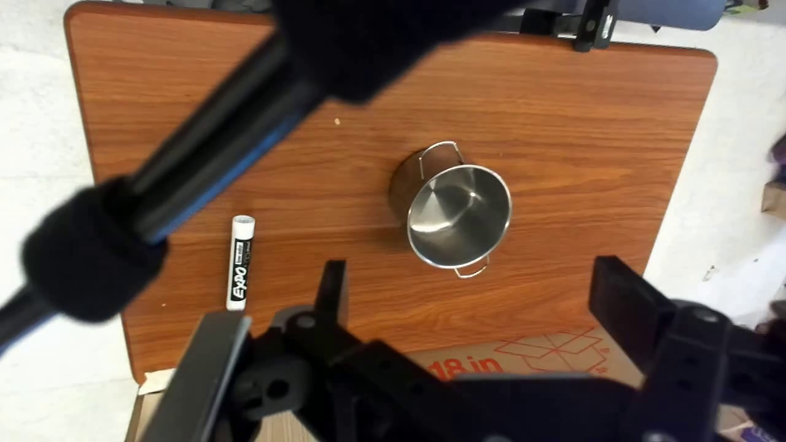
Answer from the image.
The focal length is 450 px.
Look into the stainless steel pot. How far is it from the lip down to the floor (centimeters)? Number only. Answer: 6.4
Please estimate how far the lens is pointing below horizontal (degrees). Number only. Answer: 60
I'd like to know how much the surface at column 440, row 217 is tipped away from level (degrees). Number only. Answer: 6
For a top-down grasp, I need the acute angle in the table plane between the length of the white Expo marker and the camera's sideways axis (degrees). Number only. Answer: 78
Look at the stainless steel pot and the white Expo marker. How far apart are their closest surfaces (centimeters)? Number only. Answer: 11.8
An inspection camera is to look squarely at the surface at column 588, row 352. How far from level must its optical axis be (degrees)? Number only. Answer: 3
